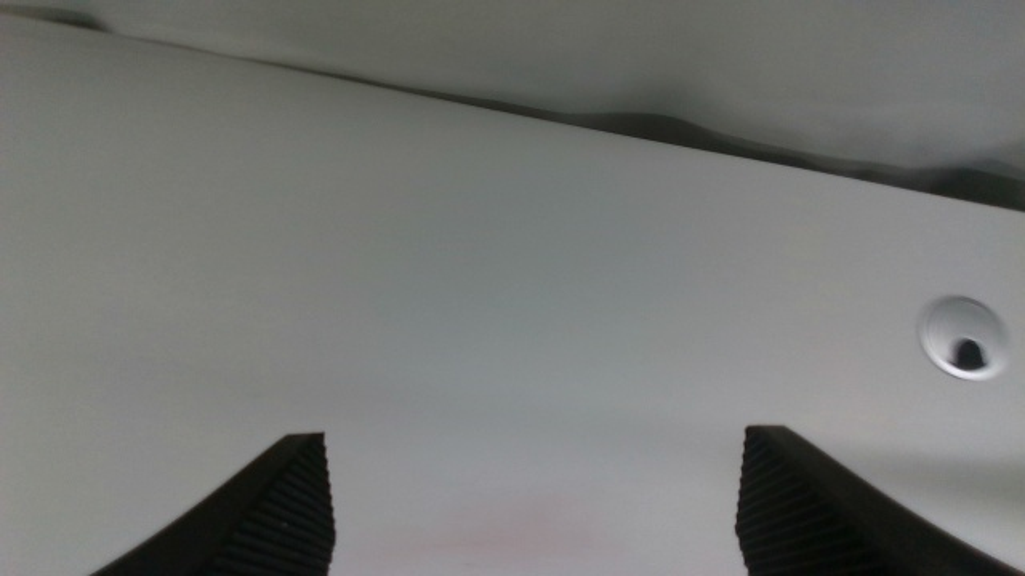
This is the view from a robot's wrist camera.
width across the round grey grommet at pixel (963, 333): 5.7cm.
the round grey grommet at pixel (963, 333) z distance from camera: 46.4cm.
